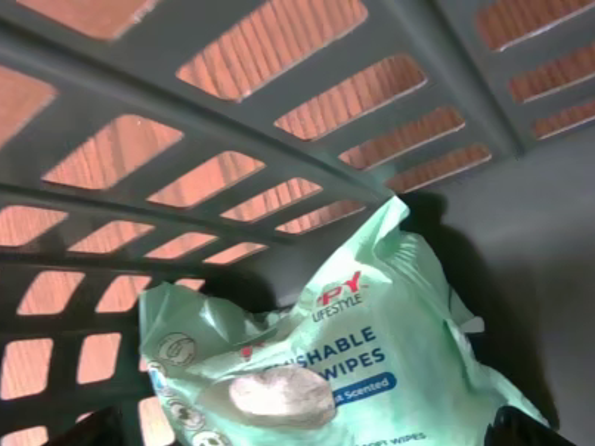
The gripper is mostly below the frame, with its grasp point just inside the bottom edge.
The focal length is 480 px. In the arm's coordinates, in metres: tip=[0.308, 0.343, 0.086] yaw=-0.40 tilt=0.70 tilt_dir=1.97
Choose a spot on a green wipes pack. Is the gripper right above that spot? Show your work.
Green wipes pack: at (344, 383)
Where the gripper would land: (365, 399)
Offset right in the picture: about -0.005 m
Offset up in the picture: about 0.003 m
Picture right, in the arm's axes = (cos(yaw), sin(yaw)) = (cos(-0.40), sin(-0.40)) = (0.921, -0.389)
Picture up, in the arm's axes = (-sin(yaw), cos(yaw)) = (0.389, 0.921)
Move = offset right * picture right + offset up * picture up = -0.005 * (0.921, -0.389) + 0.003 * (0.389, 0.921) = (-0.003, 0.005) m
Target = tip + move = (0.308, 0.343) + (-0.003, 0.005) = (0.305, 0.348) m
Distance to move = sqrt((-0.003)^2 + 0.005^2) = 0.006 m
Lined up (within 0.02 m)? 0.006 < 0.02, so yes
